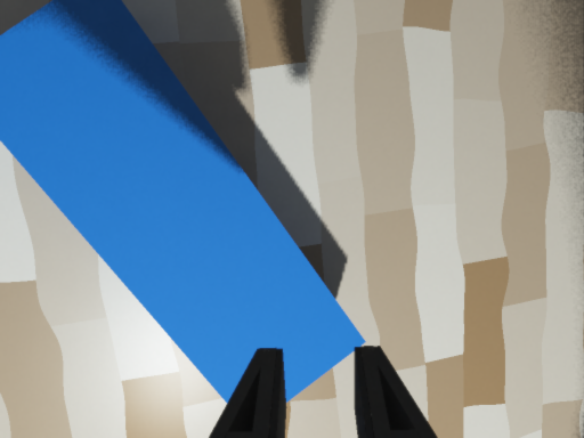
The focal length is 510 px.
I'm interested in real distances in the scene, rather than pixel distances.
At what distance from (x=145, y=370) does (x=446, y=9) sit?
0.736 feet

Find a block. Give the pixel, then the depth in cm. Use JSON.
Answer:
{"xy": [162, 195], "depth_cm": 18.5}

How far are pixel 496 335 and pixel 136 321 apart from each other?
19.3cm

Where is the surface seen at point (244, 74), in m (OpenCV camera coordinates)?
(-0.021, -0.065, 0.227)

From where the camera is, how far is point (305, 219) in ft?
0.808

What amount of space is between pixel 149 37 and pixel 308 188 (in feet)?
0.318

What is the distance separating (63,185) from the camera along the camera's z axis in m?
0.177

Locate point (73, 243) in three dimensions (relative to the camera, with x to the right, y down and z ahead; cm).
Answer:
(-9.7, 1.1, 22.5)

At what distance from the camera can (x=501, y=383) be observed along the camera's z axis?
0.290m

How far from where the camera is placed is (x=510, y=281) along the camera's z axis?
0.278m

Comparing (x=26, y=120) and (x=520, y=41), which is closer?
(x=26, y=120)

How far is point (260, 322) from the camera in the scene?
0.203 metres

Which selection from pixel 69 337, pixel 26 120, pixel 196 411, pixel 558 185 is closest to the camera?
pixel 26 120

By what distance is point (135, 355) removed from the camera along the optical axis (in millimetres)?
240

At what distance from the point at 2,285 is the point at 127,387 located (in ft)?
0.239

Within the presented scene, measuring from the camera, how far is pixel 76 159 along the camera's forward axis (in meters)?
0.177

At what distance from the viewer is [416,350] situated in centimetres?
27.4

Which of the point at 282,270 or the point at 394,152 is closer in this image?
the point at 282,270
